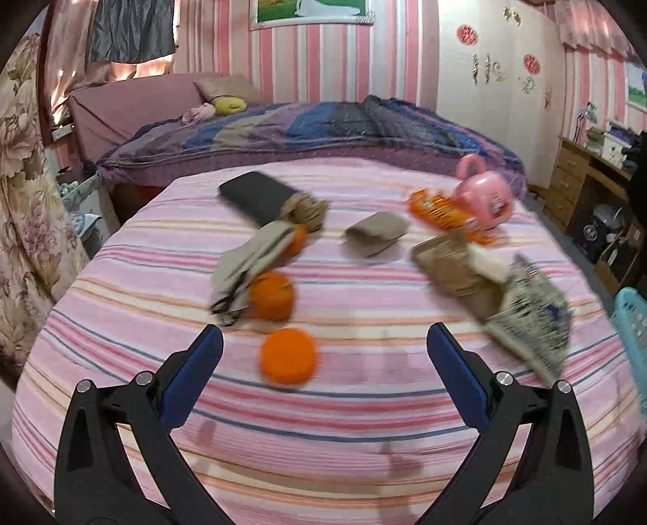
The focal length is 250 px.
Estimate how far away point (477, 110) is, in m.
1.64
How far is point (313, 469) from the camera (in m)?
0.10
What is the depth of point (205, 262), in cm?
24.4
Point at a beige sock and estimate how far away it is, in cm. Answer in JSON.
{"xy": [255, 255], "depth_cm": 19.3}
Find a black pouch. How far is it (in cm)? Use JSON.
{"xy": [255, 194], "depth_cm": 33.1}
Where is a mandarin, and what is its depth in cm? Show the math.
Location: (270, 295)
Edge pixels: (270, 321), (273, 271)
Apparent size = √((273 - 270)² + (321 - 271)²) = 50 px
Physical size ≈ 3.9 cm
Distance from the camera = focal length × physical size / apparent size = 250 × 3.9 / 50 = 19.5 cm
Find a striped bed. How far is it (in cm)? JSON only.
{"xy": [364, 436], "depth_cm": 11.8}
